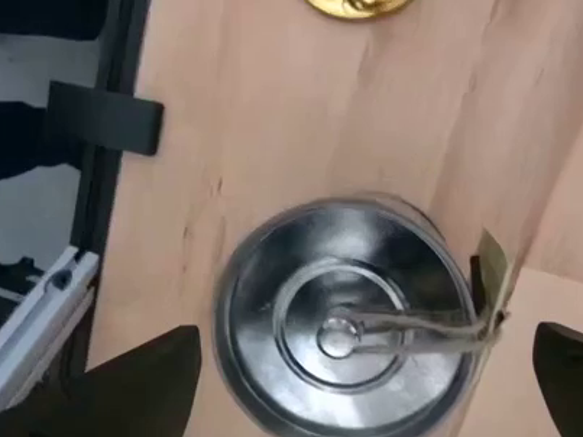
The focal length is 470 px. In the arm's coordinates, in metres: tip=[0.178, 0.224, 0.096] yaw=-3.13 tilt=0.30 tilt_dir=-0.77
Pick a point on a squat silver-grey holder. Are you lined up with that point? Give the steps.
Squat silver-grey holder: pixel (349, 326)
Going straight down, the gripper lands at: (377, 323)
Gap right in the image ≈ -0.008 m
Gap up in the image ≈ -0.001 m
Image right, in the arm's axes = (cos(yaw), sin(yaw)) = (cos(-3.13), sin(-3.13)) = (-1.000, -0.012)
Image up, in the arm's axes = (-sin(yaw), cos(yaw)) = (0.012, -1.000)
Move = gap right · image right + gap up · image up = -0.008 · (-1.000, -0.012) + (-0.001) · (0.012, -1.000) = (0.008, 0.001) m
New position = tip + move = (0.178, 0.224) + (0.008, 0.001) = (0.186, 0.225) m
Length of the move = √(0.008² + 0.001²) = 0.008 m
Lined up (within 0.02 m)? 0.008 < 0.02, so yes
